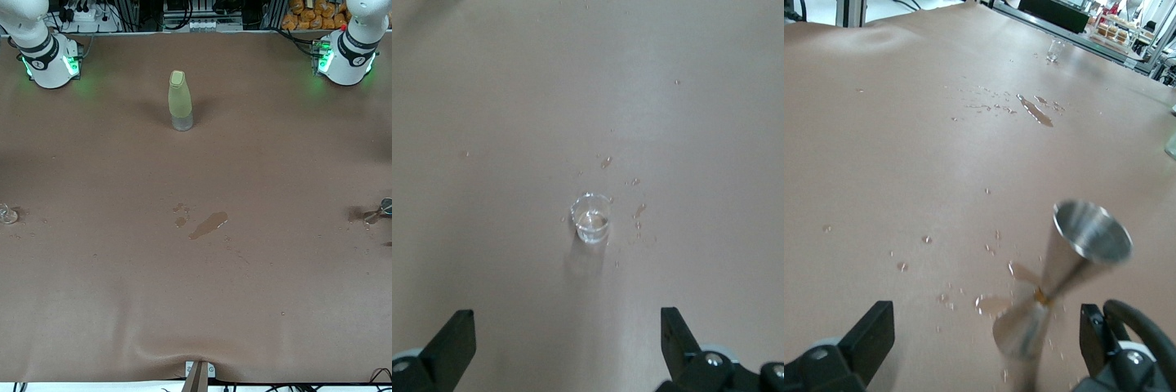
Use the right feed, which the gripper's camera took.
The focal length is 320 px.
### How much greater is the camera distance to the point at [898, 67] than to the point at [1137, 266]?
From the viewpoint, the point at [898, 67] is farther than the point at [1137, 266] by approximately 25.4 centimeters.

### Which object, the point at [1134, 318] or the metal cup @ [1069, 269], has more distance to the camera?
Checking the point at [1134, 318] against the metal cup @ [1069, 269], the farther from the camera turns out to be the metal cup @ [1069, 269].

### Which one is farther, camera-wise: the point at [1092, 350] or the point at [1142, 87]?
Out of the point at [1092, 350] and the point at [1142, 87], the one further from the camera is the point at [1142, 87].

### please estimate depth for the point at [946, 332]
Looking through the camera, the point at [946, 332] is about 22.7 centimeters away.

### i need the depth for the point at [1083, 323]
The point at [1083, 323] appears at a camera distance of 13.8 centimeters.

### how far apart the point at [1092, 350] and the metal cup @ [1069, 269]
A string stretched from the point at [1092, 350] to the metal cup @ [1069, 269] would measure 5.1 centimeters.

